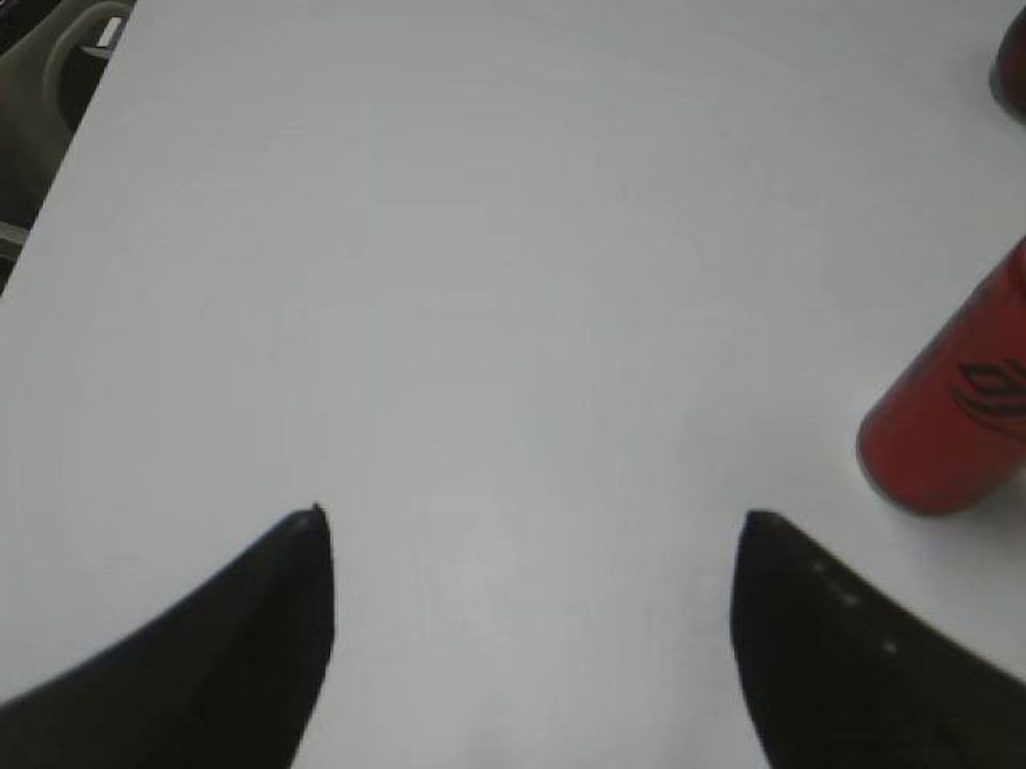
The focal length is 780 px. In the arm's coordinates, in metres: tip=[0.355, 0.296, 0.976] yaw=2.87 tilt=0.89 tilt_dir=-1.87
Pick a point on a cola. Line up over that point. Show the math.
Cola: pixel (954, 407)
Spot straight below the gripper: (501, 719)
Offset right in the picture ≈ 0.145 m
Offset up in the picture ≈ 0.089 m
Picture right, in the arm's axes = (cos(yaw), sin(yaw)) = (cos(2.87), sin(2.87)) = (-0.963, 0.268)
Picture up, in the arm's axes = (-sin(yaw), cos(yaw)) = (-0.268, -0.963)
Move = offset right × picture right + offset up × picture up = 0.145 × (-0.963, 0.268) + 0.089 × (-0.268, -0.963) = (-0.163, -0.047) m
Target = tip + move = (0.355, 0.296) + (-0.163, -0.047) = (0.192, 0.249) m
Length of the move = √((-0.163)² + (-0.047)²) = 0.170 m
Lined up already (within 0.02 m)? 0.170 ≥ 0.02, so no
